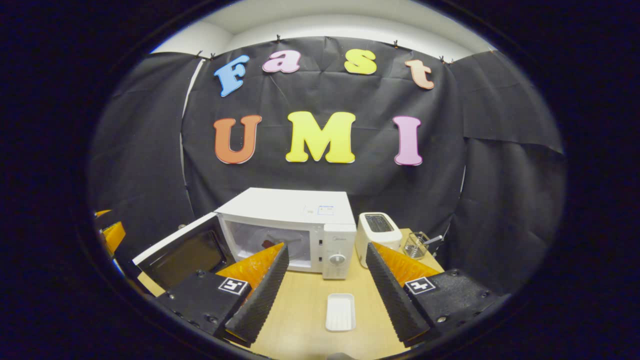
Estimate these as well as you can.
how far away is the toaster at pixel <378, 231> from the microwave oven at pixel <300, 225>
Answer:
28.1 centimetres
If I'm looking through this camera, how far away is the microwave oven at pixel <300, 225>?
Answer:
39.8 centimetres
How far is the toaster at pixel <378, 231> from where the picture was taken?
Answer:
51.1 centimetres
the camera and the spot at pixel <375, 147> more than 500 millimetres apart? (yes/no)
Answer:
yes
